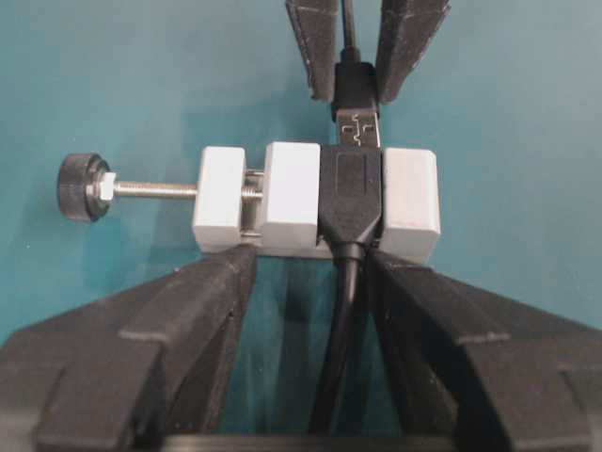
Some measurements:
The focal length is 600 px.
> I'd like the real length of the white clamp block, please. A rough figure will do. Reply in plain English.
About 3 centimeters.
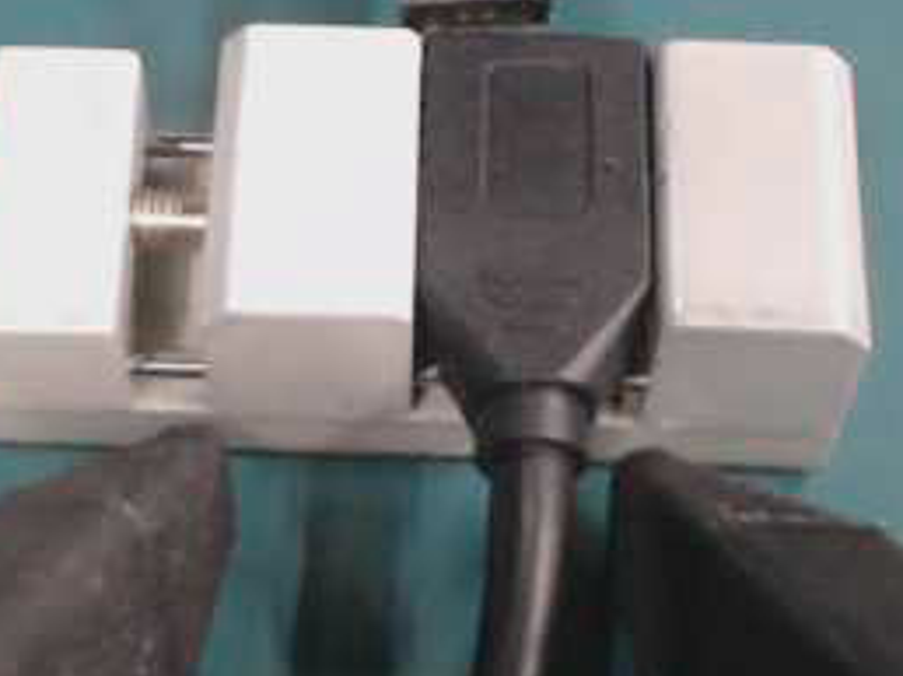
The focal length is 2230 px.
> I'd like the real length of the white block, please. A rough figure will do. Reply in plain English.
About 3 centimeters.
